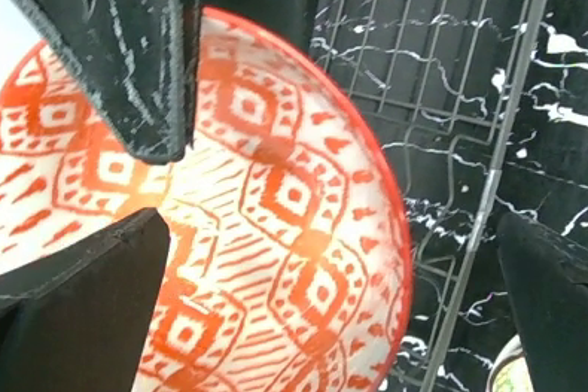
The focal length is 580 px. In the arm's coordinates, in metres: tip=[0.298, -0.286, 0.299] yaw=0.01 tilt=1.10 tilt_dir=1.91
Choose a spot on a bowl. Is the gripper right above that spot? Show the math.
Bowl: pixel (283, 306)
Going straight down, the gripper lands at: (354, 219)
Error right in the picture ≈ -0.028 m
Error up in the picture ≈ -0.026 m
Picture right, in the arm's axes = (cos(yaw), sin(yaw)) = (cos(0.01), sin(0.01)) = (1.000, 0.010)
Picture up, in the arm's axes = (-sin(yaw), cos(yaw)) = (-0.010, 1.000)
Move = error right × picture right + error up × picture up = -0.028 × (1.000, 0.010) + (-0.026) × (-0.010, 1.000) = (-0.028, -0.026) m
Target = tip + move = (0.298, -0.286) + (-0.028, -0.026) = (0.270, -0.312) m
Length of the move = √((-0.028)² + (-0.026)²) = 0.038 m
Lined up (within 0.02 m)? 0.038 ≥ 0.02, so no
